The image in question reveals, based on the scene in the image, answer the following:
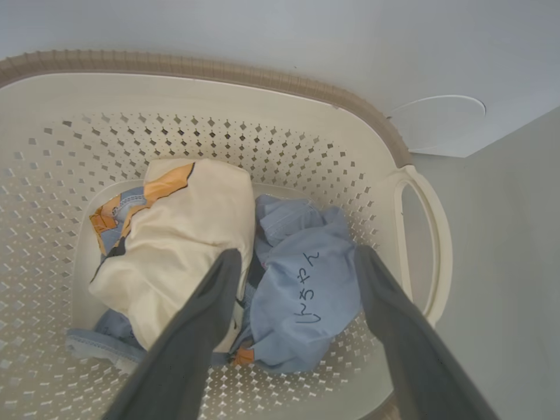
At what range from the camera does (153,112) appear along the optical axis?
0.22 meters

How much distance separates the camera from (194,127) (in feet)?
0.77

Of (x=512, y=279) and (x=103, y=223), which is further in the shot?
(x=512, y=279)

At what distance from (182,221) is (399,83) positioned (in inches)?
7.89

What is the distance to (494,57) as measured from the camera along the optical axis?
194mm

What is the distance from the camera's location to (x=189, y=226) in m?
0.21

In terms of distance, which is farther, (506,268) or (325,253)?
(506,268)

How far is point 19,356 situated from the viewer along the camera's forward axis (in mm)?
198

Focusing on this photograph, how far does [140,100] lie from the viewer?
0.21 meters

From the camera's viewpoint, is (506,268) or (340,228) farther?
(506,268)

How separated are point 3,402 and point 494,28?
374mm

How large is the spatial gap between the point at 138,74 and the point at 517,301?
0.49 meters

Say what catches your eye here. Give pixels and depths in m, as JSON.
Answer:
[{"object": "clothes", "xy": [184, 233], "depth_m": 0.211}]

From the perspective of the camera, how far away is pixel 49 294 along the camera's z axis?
9.21 inches

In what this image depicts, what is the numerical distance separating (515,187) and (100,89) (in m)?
0.53

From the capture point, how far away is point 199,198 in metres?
0.22

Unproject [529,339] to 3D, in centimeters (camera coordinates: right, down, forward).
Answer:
(32.3, 16.9, 34.3)

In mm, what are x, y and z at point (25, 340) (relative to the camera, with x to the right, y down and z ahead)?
(-174, 89, 207)
